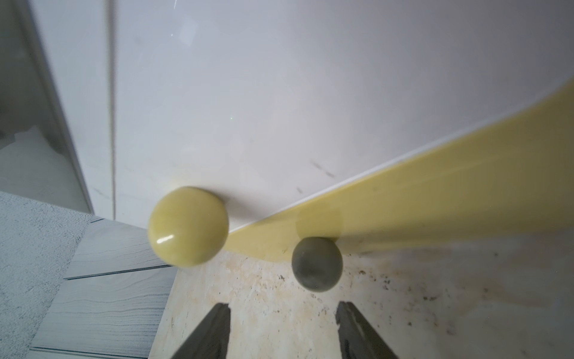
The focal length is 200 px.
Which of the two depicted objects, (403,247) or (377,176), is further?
(403,247)

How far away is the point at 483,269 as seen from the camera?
0.08 m

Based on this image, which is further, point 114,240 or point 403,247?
point 114,240

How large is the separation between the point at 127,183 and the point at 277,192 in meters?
0.06

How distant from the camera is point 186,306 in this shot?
373 mm

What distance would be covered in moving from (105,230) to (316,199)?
65.6 cm

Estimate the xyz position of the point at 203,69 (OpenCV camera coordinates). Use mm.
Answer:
(-16, -22, 39)

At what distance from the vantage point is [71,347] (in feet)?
1.50

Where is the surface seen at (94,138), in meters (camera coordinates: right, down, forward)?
(-0.057, -0.014, 0.060)

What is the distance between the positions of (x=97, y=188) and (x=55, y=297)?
0.61 metres

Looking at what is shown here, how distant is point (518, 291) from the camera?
73 millimetres

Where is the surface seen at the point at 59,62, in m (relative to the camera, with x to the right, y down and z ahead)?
(-0.047, -0.025, 0.043)

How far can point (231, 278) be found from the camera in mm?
264

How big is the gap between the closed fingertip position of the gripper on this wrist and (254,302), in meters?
0.13

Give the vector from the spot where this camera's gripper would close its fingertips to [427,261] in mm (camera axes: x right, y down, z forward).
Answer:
(70, -18, 3)

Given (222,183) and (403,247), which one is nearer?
(222,183)

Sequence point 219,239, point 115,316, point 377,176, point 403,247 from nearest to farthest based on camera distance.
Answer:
point 377,176
point 219,239
point 403,247
point 115,316

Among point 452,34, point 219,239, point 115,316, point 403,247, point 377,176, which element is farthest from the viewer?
point 115,316

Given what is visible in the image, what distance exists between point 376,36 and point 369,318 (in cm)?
12.6

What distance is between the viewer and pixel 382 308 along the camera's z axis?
10.9 centimetres

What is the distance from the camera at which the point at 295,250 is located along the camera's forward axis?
0.357 ft

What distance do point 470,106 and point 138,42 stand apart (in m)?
0.06

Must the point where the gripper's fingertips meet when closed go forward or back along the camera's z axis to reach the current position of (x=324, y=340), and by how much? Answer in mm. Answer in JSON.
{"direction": "forward", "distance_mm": 35}

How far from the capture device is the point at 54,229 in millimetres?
467

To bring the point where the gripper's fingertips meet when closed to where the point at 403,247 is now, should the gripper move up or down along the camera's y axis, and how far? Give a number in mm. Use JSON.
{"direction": "up", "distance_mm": 22}

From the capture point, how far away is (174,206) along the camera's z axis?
0.07 metres

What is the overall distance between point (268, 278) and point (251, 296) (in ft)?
0.11
